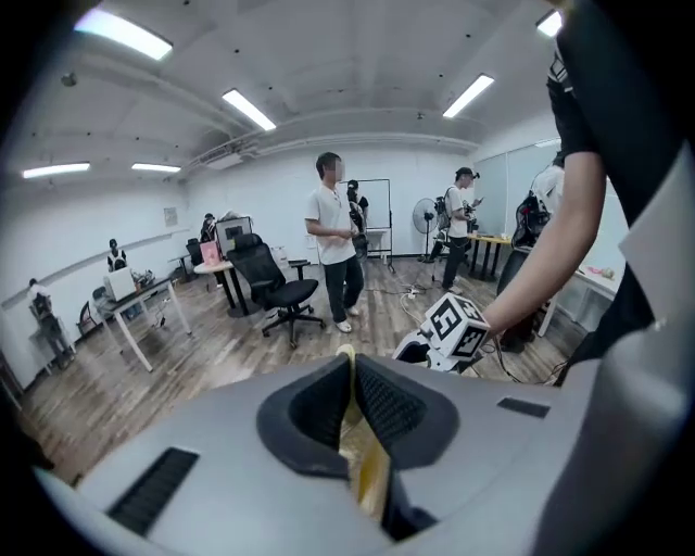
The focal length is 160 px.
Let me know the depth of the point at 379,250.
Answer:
About 3.19 m.
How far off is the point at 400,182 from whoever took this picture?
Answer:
About 3.33 m.
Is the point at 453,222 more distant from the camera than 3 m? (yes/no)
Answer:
No.
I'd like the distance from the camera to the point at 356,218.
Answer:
About 2.30 m.
